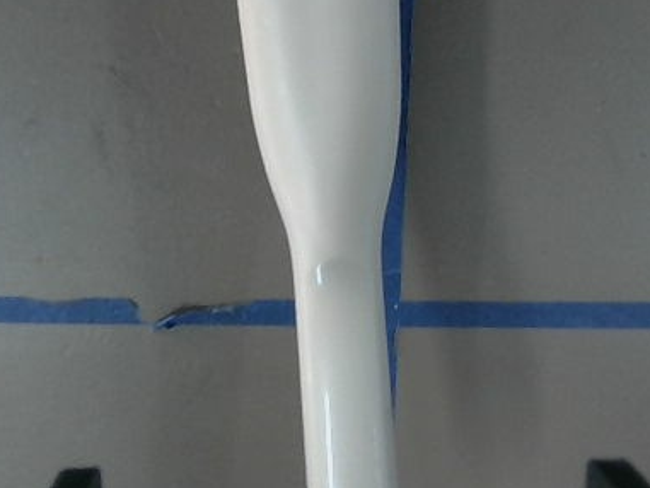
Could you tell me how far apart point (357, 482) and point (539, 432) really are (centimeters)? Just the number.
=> 11
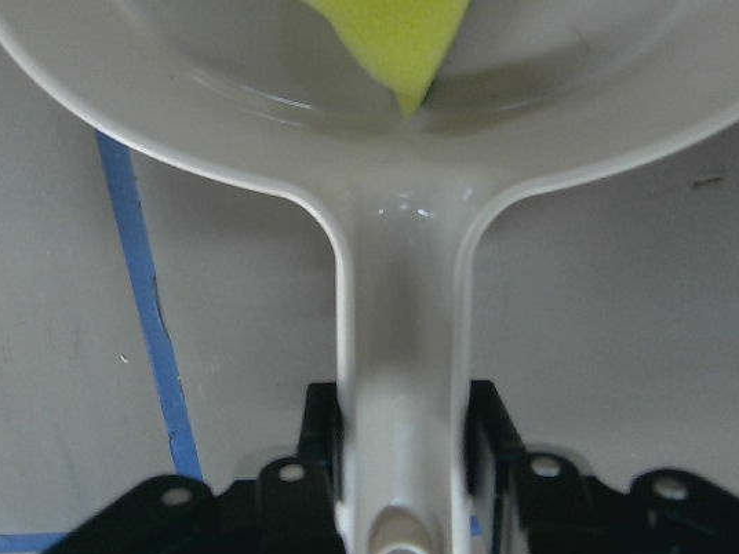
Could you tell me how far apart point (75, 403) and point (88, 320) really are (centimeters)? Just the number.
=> 4
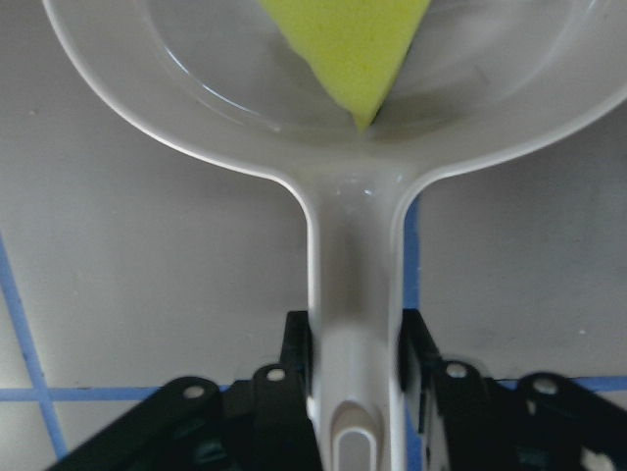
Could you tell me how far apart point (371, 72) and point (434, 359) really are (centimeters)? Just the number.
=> 11
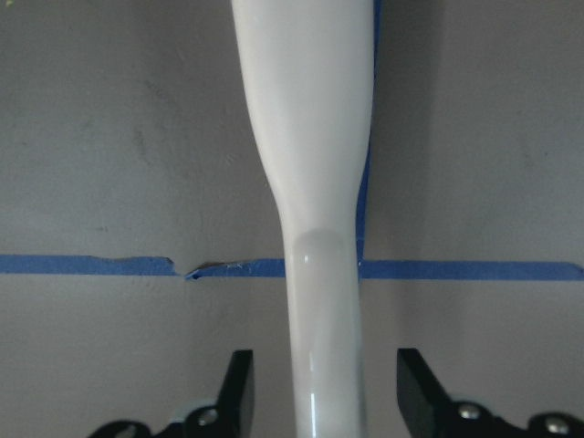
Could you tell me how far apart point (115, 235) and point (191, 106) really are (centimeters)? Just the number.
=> 7
